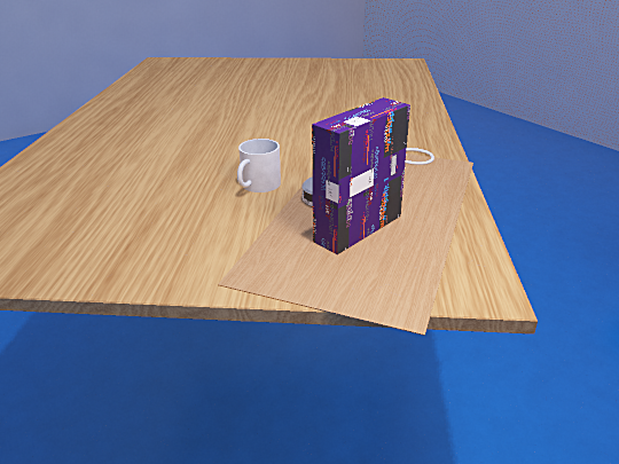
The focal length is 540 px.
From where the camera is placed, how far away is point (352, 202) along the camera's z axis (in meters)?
0.884

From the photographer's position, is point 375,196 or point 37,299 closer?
point 37,299

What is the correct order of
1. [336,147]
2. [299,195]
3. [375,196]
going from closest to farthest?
[336,147]
[375,196]
[299,195]

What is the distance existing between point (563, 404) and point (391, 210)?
1.145 meters

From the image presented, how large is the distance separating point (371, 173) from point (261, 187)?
292mm

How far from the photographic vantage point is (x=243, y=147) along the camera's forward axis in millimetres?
1121

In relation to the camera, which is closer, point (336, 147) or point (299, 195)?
point (336, 147)

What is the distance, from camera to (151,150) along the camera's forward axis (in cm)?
130.4

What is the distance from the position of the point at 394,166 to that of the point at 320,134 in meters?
0.178

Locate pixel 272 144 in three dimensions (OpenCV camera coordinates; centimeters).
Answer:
(-7.9, -18.5, 113.1)

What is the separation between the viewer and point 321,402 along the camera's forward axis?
1.736 metres

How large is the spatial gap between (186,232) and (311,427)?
0.929 metres

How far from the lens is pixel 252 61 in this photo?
2019 mm

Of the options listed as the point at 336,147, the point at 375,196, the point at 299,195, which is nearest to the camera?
the point at 336,147

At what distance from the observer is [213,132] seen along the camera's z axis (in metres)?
1.402

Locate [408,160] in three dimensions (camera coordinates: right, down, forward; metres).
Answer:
(0.225, -0.162, 1.215)

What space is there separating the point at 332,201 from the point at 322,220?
0.051 meters

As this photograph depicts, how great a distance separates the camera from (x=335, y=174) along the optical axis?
0.836 meters

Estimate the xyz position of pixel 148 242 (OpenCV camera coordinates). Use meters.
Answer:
(-0.287, 0.018, 0.955)

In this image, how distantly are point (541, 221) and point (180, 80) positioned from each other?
1.865m

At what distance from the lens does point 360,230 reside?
934 millimetres

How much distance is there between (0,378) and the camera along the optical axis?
6.013ft
